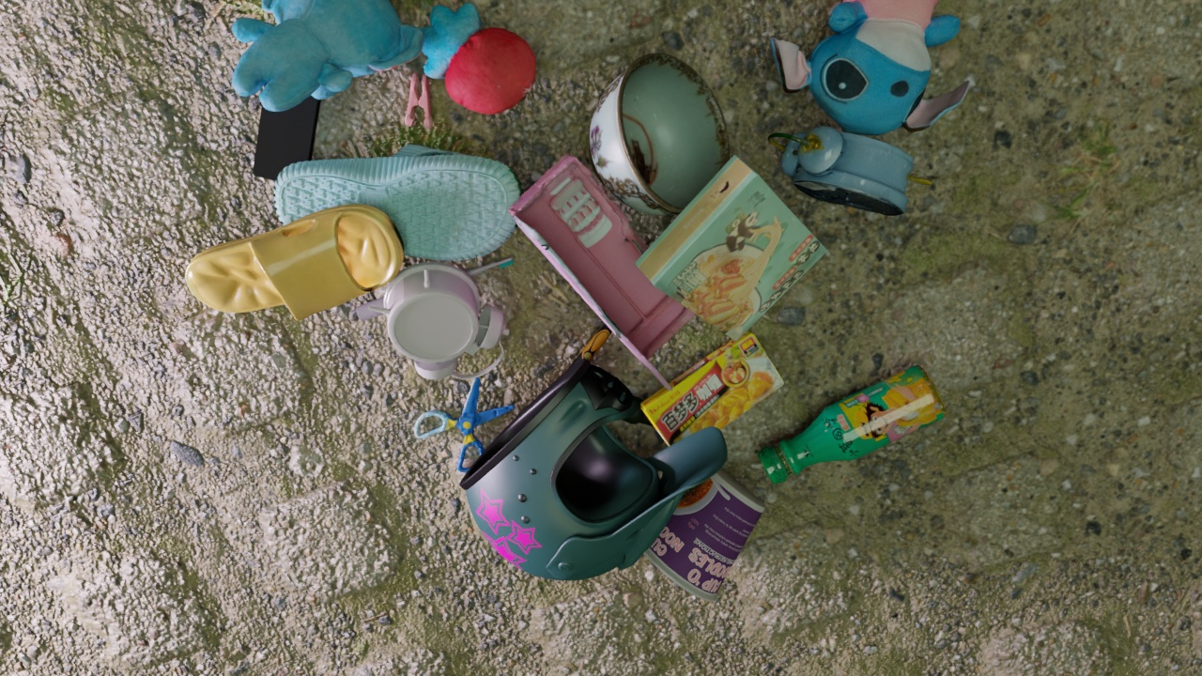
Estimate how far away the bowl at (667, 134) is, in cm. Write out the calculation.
Endpoints: (708, 86), (607, 188)
Real size ≈ 14.6 cm
Size in the image = √((708 - 607)² + (188 - 86)²) = 144 px
Focal length ≈ 860 px
Depth = focal length × real size / size in the image = 860 × 14.6 / 144 = 87.2 cm
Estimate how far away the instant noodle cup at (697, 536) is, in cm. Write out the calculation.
Endpoints: (740, 485), (674, 583)
Real size ≈ 13.8 cm
Size in the image = √((740 - 674)² + (583 - 485)²) = 118 px
Depth = focal length × real size / size in the image = 860 × 13.8 / 118 = 100.6 cm
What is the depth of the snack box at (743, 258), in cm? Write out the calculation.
Endpoints: (670, 297), (774, 192)
Real size ≈ 15.3 cm
Size in the image = √((774 - 670)² + (297 - 192)²) = 148 px
Depth = focal length × real size / size in the image = 860 × 15.3 / 148 = 88.9 cm
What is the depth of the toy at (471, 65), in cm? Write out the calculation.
Endpoints: (423, 27), (524, 97)
Real size ≈ 12.5 cm
Size in the image = √((524 - 423)² + (97 - 27)²) = 123 px
Depth = focal length × real size / size in the image = 860 × 12.5 / 123 = 87.4 cm
